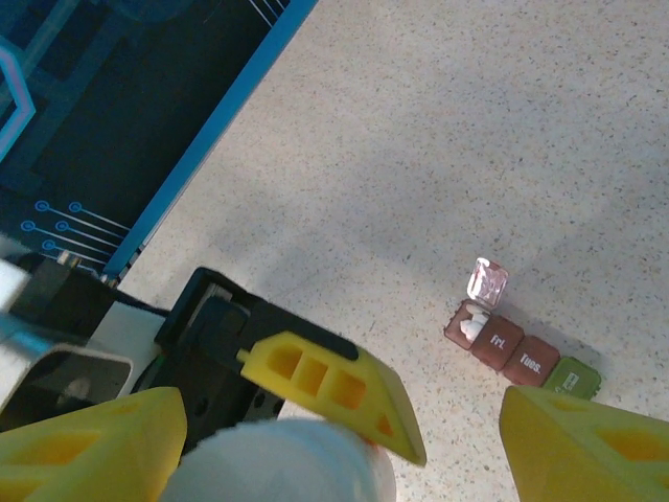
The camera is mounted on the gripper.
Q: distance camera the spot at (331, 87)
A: 560 millimeters
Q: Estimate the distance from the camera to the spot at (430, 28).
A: 507 millimeters
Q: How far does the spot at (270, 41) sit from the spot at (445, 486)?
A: 678 millimeters
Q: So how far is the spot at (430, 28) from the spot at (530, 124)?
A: 203 millimeters
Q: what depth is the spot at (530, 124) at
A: 399 millimeters
